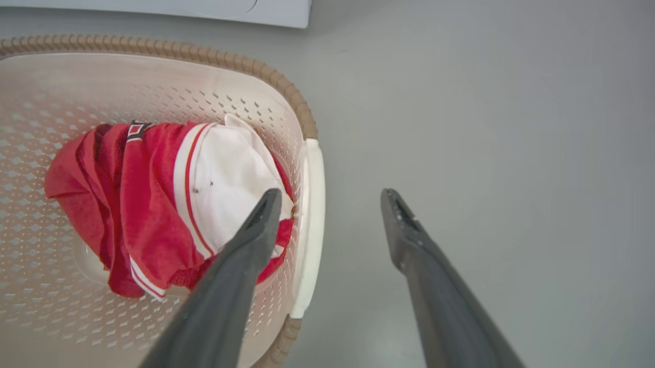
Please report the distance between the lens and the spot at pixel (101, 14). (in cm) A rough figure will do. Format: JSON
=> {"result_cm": 33}
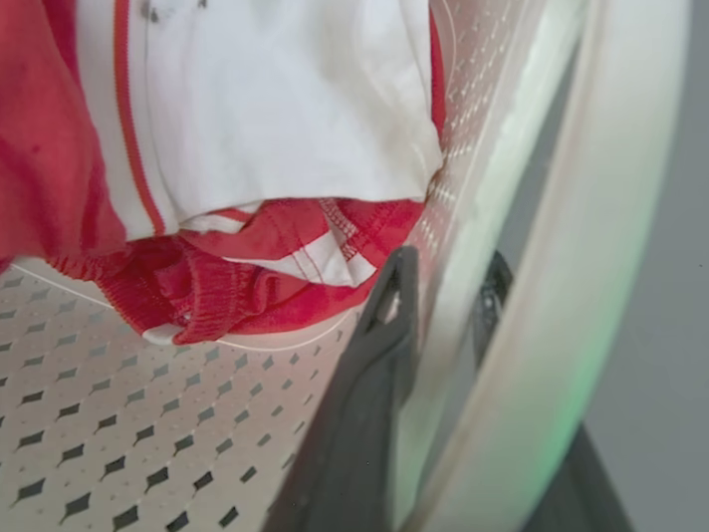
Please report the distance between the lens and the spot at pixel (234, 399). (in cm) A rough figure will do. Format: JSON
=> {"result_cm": 22}
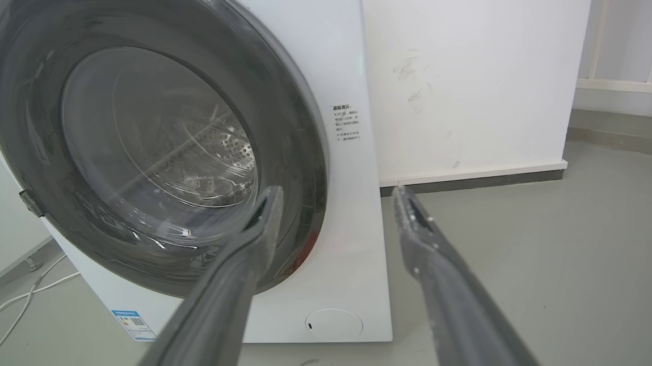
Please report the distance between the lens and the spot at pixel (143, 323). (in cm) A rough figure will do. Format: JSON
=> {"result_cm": 66}
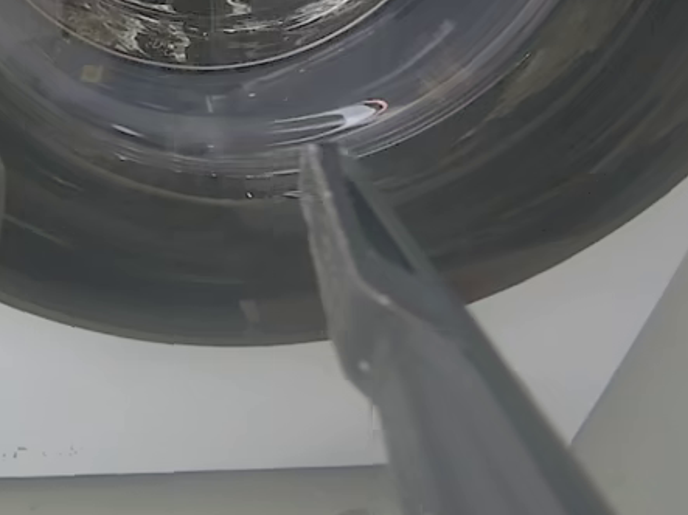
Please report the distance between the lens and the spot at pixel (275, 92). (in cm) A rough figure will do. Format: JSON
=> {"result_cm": 42}
